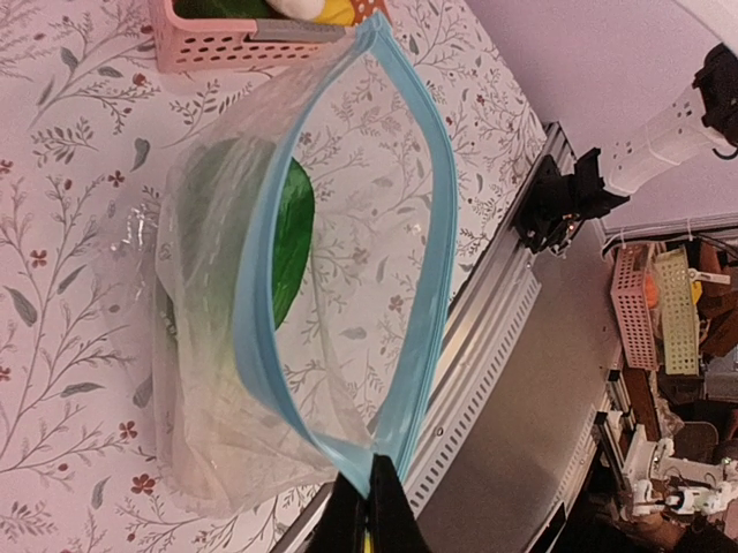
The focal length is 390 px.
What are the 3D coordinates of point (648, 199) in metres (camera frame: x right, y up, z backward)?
(0.579, 0.147, -0.653)

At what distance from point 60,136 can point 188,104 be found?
109 millimetres

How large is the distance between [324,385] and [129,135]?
0.268 m

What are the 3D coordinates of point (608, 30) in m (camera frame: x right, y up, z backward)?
(0.411, 0.408, -0.491)

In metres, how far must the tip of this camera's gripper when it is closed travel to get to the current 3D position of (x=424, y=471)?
0.357

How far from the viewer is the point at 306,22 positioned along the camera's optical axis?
26.0 cm

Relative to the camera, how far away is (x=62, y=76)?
22.0cm

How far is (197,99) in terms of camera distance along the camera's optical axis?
0.289 meters

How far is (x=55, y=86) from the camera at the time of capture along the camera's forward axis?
8.54 inches

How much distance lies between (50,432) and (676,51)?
3.013ft

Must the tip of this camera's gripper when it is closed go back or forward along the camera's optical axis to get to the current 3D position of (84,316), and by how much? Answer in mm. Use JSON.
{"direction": "forward", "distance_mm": 136}

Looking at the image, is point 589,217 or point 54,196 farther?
point 589,217

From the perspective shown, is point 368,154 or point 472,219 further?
point 472,219

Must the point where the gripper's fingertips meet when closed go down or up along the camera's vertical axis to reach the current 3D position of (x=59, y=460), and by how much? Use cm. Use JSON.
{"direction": "down", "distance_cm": 8.5}

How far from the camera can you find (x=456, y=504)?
425 mm

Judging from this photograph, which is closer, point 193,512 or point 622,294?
point 193,512

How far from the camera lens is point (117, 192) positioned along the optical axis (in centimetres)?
24.9

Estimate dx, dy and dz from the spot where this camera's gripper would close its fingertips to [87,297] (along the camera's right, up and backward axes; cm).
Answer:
(-19.8, 3.3, -13.8)

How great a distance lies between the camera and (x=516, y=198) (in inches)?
21.51

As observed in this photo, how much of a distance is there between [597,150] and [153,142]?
527 millimetres

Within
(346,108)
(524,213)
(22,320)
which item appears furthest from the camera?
(524,213)

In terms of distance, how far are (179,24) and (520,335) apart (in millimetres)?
530

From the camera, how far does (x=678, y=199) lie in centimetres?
60.4

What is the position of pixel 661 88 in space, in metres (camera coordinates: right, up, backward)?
(0.520, 0.323, -0.504)

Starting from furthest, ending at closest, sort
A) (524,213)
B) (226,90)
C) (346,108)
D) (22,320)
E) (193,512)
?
(524,213), (346,108), (226,90), (193,512), (22,320)

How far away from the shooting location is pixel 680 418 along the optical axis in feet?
3.824

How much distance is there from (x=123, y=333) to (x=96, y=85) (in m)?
0.196
